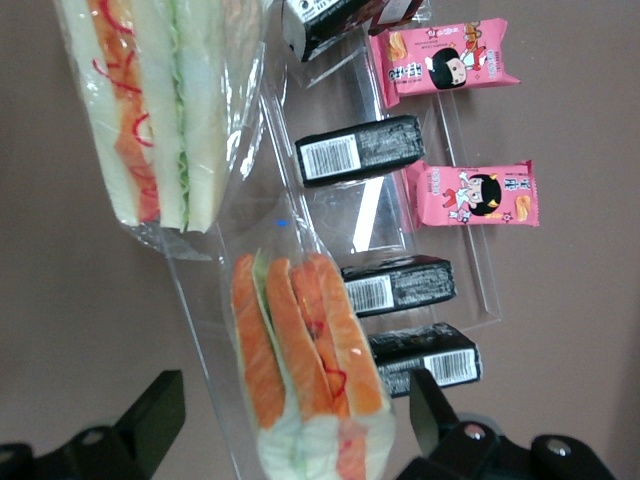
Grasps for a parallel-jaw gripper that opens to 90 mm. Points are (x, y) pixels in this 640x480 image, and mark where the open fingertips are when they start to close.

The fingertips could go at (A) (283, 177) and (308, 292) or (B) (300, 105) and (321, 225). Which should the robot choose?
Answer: B

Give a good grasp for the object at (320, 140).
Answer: [[342, 117], [359, 198]]

